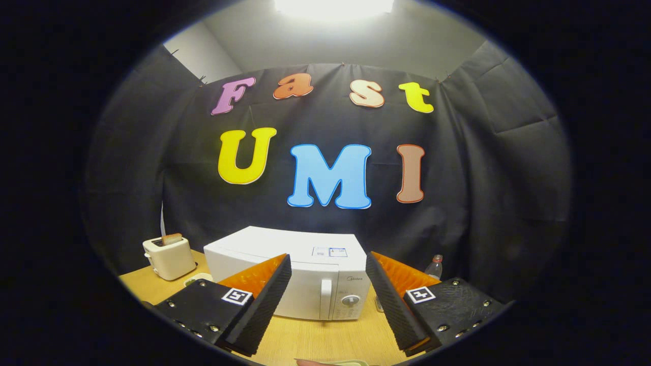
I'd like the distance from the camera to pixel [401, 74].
75.3 cm.
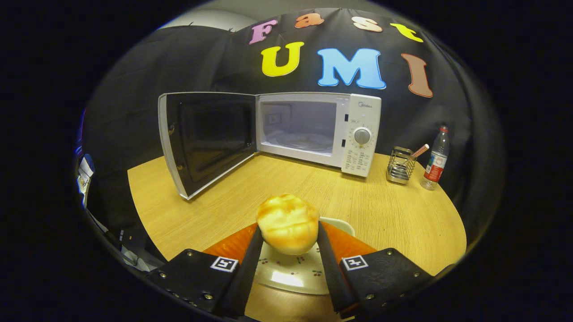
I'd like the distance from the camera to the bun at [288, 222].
11.7 cm.
